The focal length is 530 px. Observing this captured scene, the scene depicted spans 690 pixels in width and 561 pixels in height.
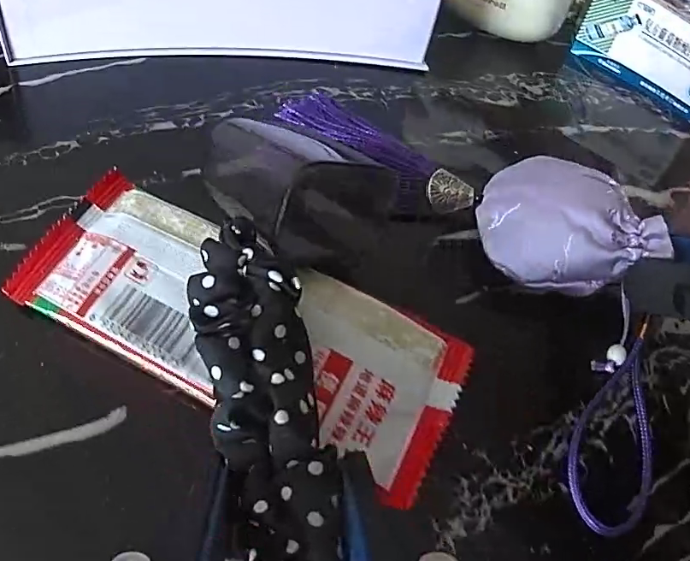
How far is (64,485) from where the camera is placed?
11.8cm

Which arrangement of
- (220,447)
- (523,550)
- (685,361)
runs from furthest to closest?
(685,361) → (523,550) → (220,447)

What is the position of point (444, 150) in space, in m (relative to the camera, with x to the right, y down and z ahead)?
(0.046, -0.059, 0.232)

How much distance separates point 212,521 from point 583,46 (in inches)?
15.68

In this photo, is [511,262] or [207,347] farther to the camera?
[511,262]

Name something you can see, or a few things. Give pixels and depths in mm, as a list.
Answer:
- black polka-dot scrunchie [266, 387]: 116 mm
- open white box [224, 1]: 224 mm
- red snack packet [138, 283]: 148 mm

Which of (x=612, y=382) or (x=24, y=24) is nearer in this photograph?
(x=612, y=382)

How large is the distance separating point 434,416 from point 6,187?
0.585 feet

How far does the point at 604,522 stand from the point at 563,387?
1.93 inches

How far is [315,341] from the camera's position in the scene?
0.148 m

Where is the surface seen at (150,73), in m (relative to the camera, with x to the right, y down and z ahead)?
(-0.091, -0.102, 0.230)

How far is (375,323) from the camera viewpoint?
0.159 meters

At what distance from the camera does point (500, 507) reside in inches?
5.51

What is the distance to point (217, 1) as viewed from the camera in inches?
8.78

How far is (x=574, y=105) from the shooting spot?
29.5cm

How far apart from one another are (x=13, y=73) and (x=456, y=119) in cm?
22.8

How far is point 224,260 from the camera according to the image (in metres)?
0.130

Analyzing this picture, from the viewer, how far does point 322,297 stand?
158 millimetres
